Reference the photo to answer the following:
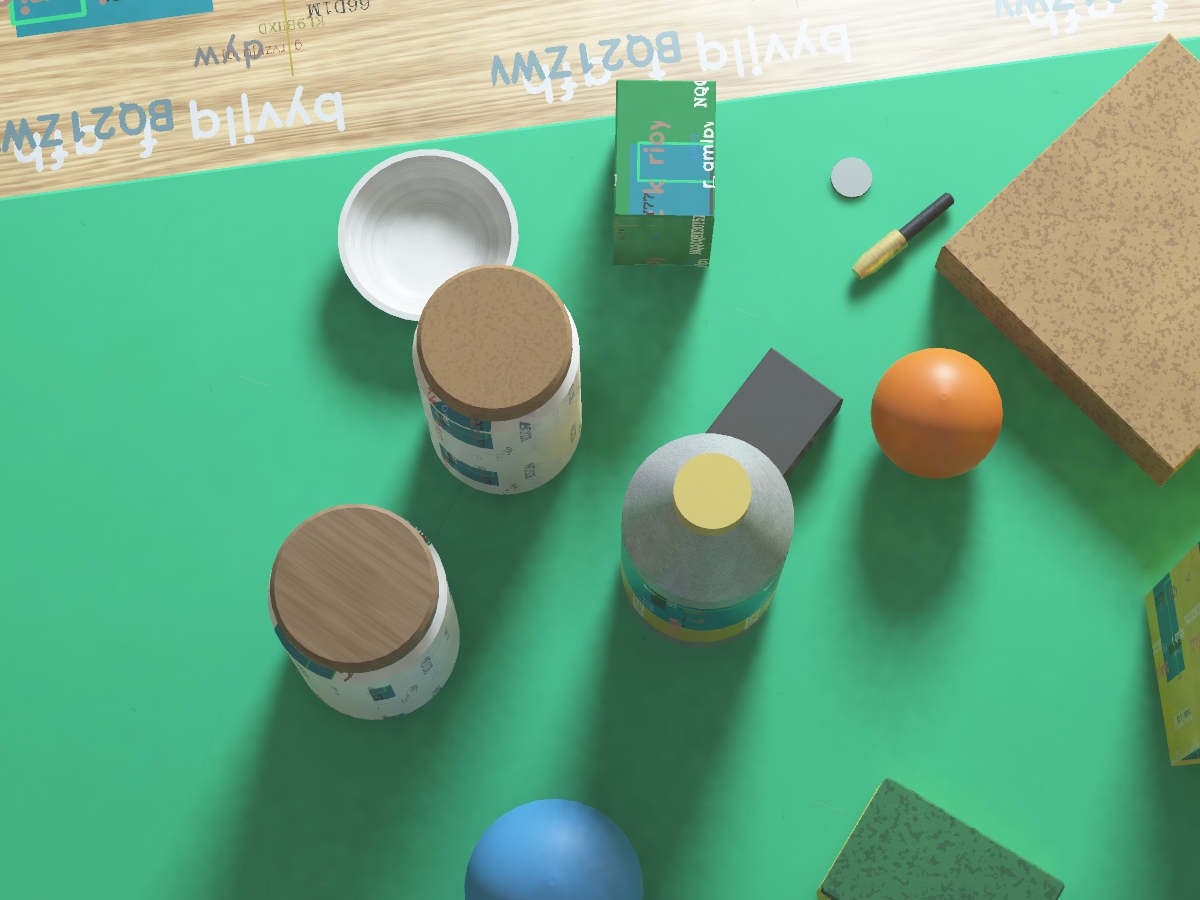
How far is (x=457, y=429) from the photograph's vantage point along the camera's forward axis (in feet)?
3.832

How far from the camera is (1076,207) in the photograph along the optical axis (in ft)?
4.165

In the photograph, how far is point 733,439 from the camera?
3.818ft

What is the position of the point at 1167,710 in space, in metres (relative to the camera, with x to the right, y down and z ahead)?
(0.243, 0.112, 1.238)

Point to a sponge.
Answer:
(928,857)

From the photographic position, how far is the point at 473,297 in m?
1.148

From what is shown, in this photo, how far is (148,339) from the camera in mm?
1289

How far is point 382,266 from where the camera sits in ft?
4.238

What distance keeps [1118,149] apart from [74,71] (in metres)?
0.994

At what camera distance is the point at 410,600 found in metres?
1.132

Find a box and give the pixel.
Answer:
(1106, 261)

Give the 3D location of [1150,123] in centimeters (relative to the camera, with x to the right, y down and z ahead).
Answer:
(24.3, -14.4, 127.8)

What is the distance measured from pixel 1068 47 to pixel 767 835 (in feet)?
3.190

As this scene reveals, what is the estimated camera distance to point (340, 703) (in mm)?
1212

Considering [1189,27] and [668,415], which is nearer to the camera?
[668,415]

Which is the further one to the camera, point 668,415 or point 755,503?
point 668,415

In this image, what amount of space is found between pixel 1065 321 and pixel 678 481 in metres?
0.235

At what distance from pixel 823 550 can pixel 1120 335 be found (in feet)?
0.522
